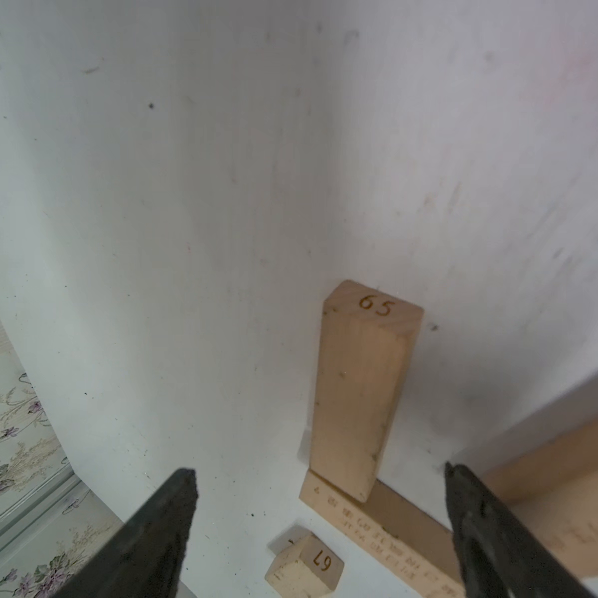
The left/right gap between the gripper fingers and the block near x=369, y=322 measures 1.1 cm right.
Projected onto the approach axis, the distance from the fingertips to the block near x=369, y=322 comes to 1.0 cm.
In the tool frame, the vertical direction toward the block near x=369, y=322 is up.
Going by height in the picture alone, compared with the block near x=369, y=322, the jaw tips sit lower.
